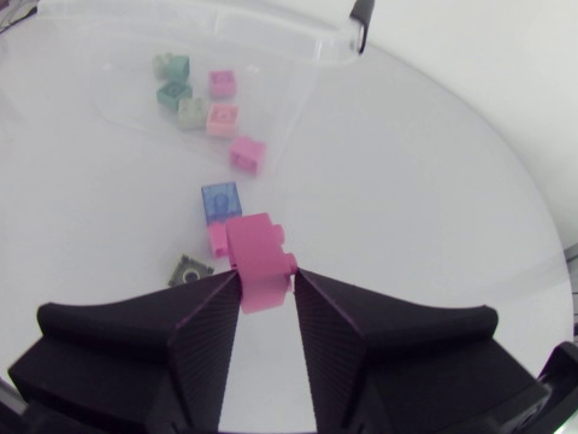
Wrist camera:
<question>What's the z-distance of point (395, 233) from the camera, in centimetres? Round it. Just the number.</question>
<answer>28</answer>
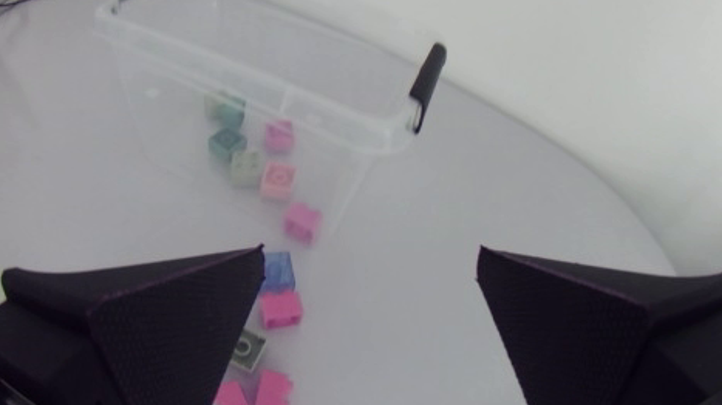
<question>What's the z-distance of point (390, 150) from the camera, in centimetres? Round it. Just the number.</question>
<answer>20</answer>
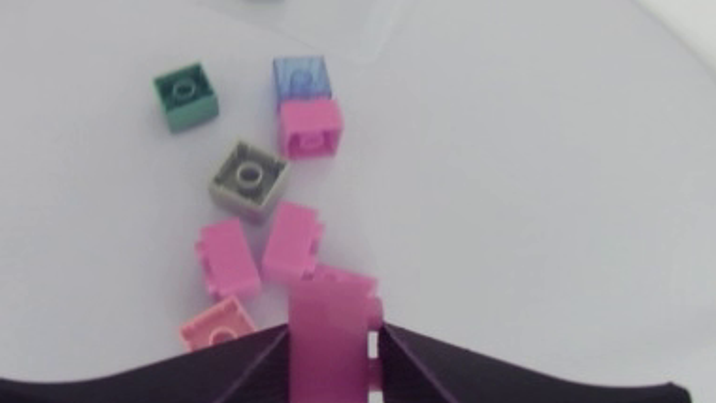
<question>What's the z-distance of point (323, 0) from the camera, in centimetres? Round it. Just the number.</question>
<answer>24</answer>
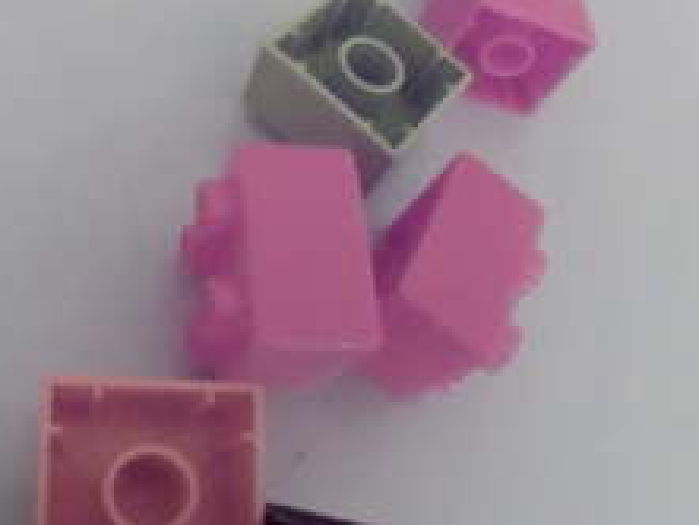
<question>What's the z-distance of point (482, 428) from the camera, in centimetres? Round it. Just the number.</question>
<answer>14</answer>
